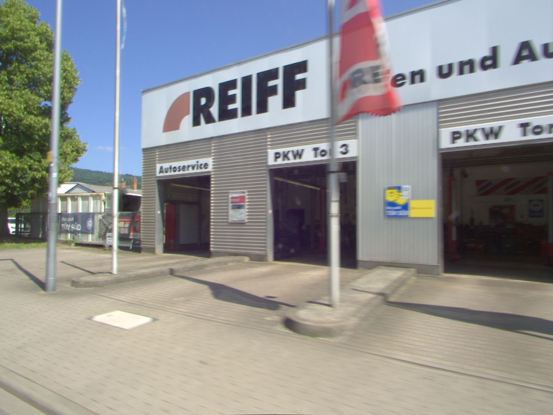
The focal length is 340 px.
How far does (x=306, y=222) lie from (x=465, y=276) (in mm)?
12328

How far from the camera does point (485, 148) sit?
8.10m

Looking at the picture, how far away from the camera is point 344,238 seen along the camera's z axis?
1935 cm

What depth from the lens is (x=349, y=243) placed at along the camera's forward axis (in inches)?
755

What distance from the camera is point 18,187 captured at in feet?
50.2

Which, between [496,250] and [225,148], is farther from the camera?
[496,250]

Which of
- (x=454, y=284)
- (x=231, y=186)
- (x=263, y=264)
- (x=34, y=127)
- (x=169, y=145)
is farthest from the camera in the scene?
(x=34, y=127)

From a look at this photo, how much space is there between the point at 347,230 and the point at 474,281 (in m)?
11.3

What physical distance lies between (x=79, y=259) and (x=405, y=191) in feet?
35.2

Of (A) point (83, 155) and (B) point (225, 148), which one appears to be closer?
(B) point (225, 148)

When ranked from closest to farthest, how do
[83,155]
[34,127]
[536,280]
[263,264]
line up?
[536,280]
[263,264]
[34,127]
[83,155]

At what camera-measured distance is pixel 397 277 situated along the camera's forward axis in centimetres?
755

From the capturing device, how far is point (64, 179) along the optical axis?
16.5 metres

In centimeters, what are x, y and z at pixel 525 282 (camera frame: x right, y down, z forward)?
(568, 165, 784)

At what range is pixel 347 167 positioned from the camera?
62.0ft

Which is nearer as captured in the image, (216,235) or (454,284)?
(454,284)

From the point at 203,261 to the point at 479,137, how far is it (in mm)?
8069

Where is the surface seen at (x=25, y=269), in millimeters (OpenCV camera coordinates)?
(-6838, 1632, 9052)

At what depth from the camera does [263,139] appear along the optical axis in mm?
11384

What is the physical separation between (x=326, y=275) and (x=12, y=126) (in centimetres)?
1985

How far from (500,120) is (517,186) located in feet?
30.6

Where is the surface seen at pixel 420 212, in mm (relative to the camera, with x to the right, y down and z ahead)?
(3700, 129, 8831)

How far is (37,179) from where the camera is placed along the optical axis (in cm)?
1572
